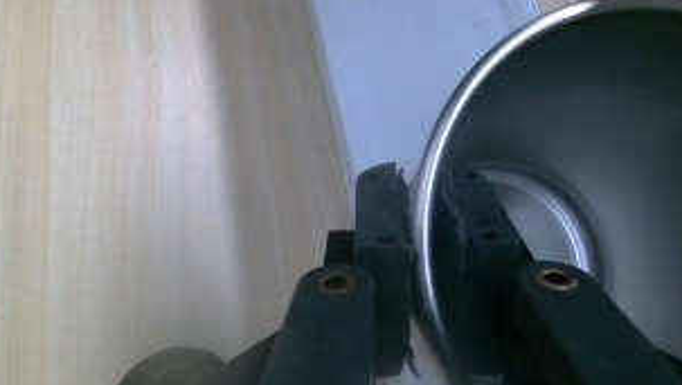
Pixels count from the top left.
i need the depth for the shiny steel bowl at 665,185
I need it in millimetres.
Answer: ~151 millimetres
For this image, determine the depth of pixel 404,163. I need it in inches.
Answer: ~8.5 inches
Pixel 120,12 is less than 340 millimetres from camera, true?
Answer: Yep
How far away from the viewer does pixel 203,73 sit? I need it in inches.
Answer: ~8.6 inches
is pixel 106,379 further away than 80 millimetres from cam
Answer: Yep
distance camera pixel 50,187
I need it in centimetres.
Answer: ~18.2 centimetres
